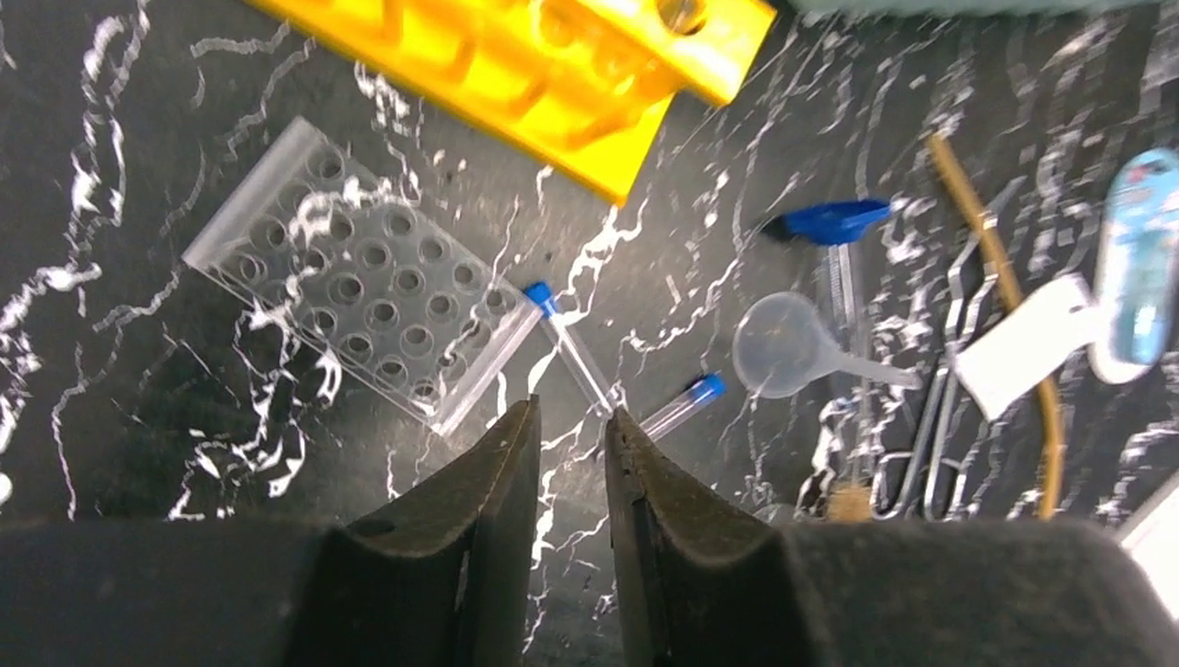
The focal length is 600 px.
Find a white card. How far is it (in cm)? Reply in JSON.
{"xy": [1030, 363], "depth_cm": 41.0}
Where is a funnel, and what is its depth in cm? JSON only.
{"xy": [786, 346], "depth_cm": 36.3}
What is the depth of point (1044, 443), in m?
0.44
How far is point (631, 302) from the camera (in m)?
0.33
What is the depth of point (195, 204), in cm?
26.7
